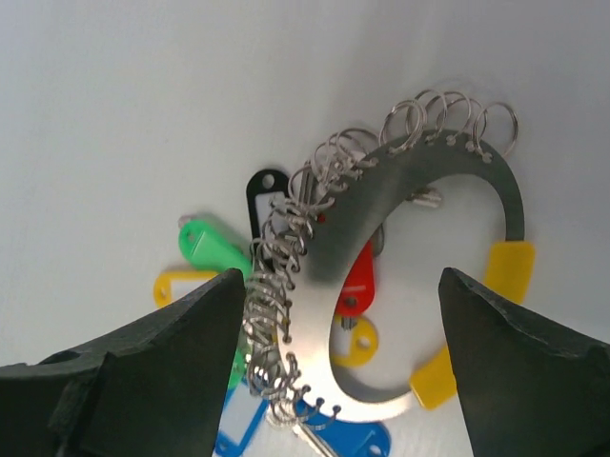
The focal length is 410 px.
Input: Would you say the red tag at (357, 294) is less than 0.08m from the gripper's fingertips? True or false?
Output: true
